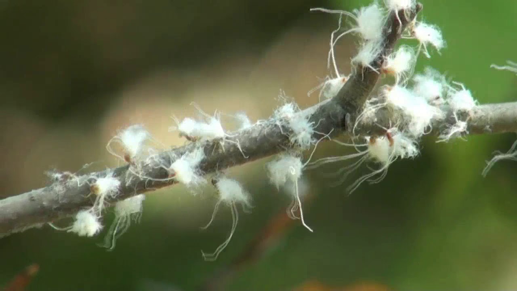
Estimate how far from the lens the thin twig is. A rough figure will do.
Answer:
10 cm
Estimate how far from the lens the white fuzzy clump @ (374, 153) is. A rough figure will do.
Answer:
11 cm
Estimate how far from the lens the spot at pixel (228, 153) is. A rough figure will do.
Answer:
10 cm
